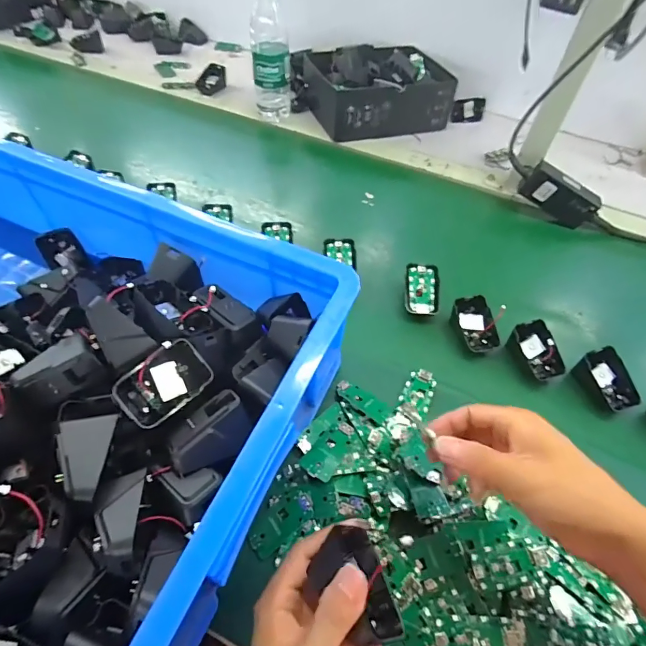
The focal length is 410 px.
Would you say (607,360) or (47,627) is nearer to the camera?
(47,627)

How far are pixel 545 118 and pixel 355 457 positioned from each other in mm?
541

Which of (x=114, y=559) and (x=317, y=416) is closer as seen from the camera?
(x=114, y=559)

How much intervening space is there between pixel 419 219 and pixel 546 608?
63.1 centimetres

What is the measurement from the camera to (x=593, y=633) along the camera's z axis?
325mm

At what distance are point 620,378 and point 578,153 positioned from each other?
1.841 feet

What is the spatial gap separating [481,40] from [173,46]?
70.4cm

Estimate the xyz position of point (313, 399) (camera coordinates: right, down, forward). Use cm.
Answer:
(-1.0, 7.9, 42.9)

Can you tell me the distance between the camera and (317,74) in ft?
2.49

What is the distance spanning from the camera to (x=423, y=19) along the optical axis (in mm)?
837

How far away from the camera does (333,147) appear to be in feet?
2.73

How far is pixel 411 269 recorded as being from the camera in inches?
21.11

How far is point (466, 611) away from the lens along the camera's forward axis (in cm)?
33.7

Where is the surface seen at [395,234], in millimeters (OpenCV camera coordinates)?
(149, -184, 853)

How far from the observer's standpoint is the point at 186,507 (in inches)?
11.30

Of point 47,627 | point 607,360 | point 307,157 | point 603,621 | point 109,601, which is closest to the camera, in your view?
point 47,627

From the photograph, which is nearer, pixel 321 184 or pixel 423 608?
pixel 423 608

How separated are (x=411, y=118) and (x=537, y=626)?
0.76m

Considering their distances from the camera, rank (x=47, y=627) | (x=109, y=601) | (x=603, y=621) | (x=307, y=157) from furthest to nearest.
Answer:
(x=307, y=157)
(x=603, y=621)
(x=109, y=601)
(x=47, y=627)

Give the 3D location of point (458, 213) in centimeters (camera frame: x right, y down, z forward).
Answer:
(24.2, -19.5, 73.4)

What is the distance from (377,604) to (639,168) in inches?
34.73

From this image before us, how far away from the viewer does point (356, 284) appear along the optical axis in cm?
35.5

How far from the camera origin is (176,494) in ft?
0.96
